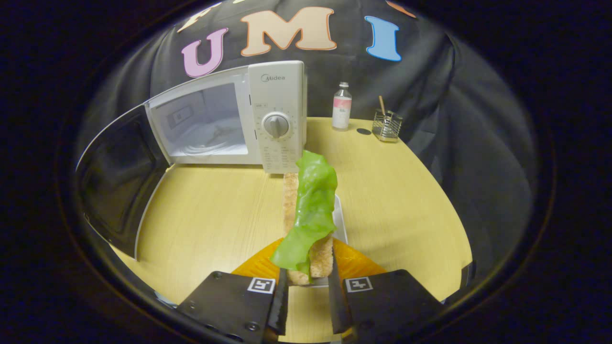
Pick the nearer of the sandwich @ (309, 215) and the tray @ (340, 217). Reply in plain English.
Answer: The sandwich, I think.
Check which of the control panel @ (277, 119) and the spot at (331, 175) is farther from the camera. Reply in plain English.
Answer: Looks like the control panel @ (277, 119).
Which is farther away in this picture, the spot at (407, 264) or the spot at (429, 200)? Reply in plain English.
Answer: I think the spot at (429, 200).
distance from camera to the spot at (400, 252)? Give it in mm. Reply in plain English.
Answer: 197 mm from the camera.
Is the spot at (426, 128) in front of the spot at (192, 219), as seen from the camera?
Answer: no
